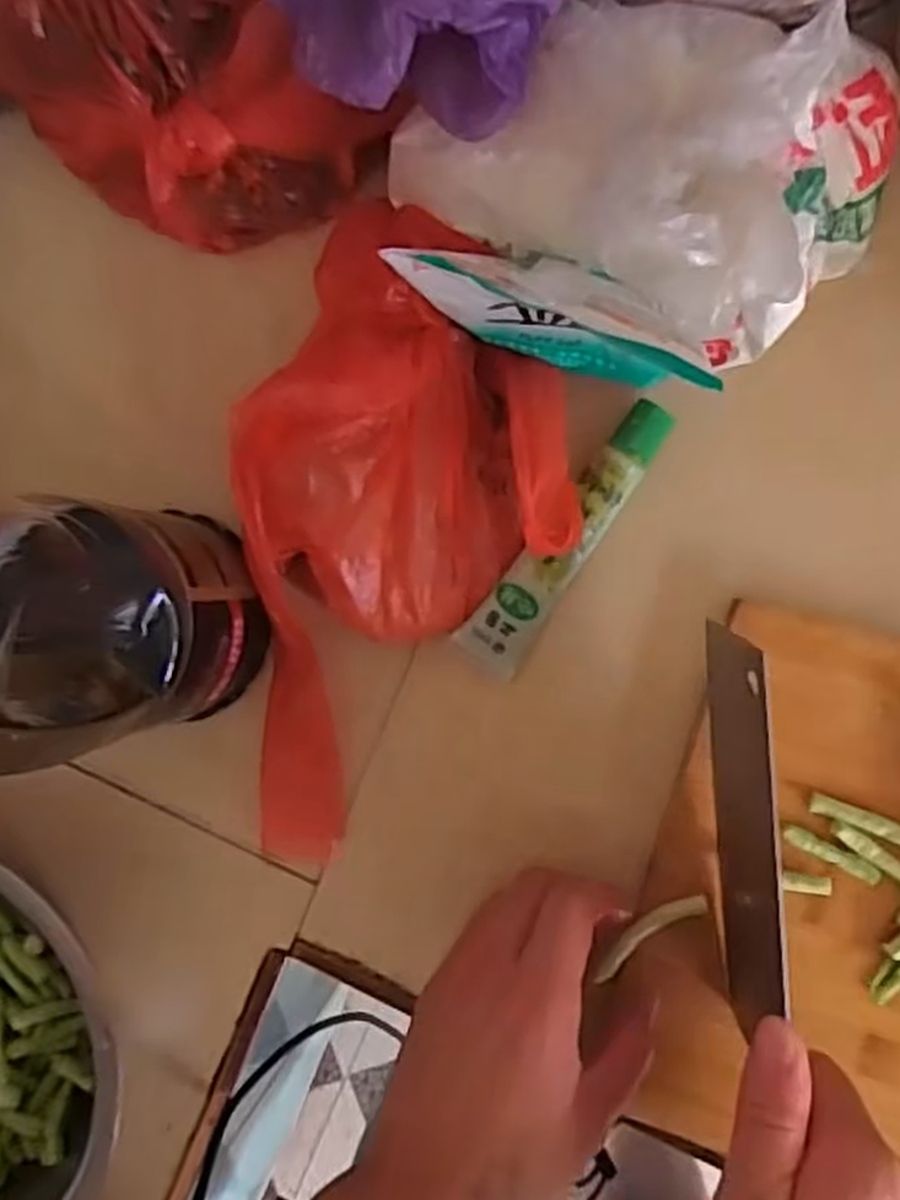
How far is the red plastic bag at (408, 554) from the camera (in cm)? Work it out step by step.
Edge pixels: (383, 201), (305, 864)
True size ≈ 29.4 cm
Size in pixels = √((383 − 305)² + (864 − 201)²) = 668 px
Focal length ≈ 930 px
Distance = focal length × true size / size in pixels = 930 × 29.4 / 668 = 40.9 cm
